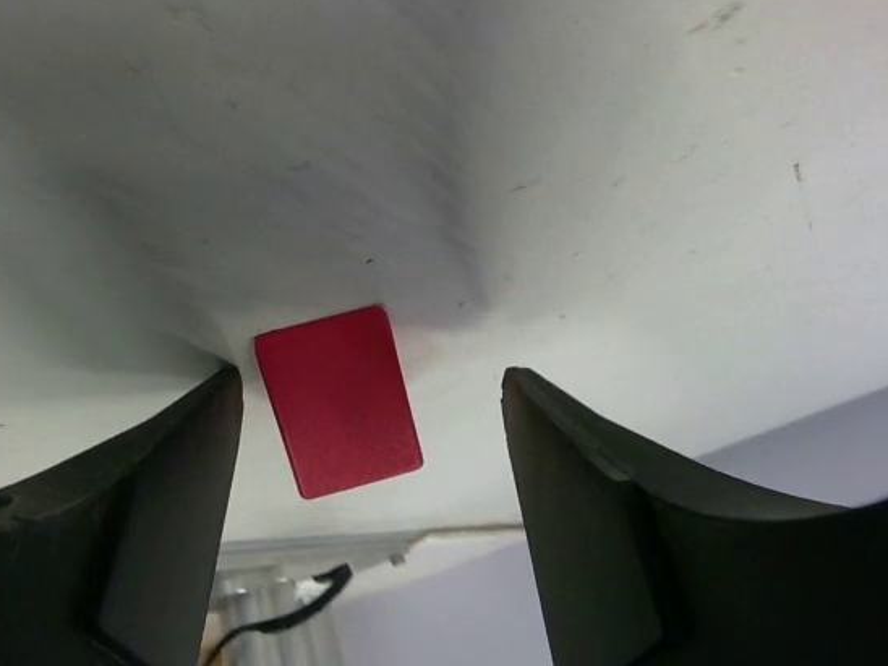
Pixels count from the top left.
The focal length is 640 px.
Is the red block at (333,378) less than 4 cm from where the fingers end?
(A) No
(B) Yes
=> B
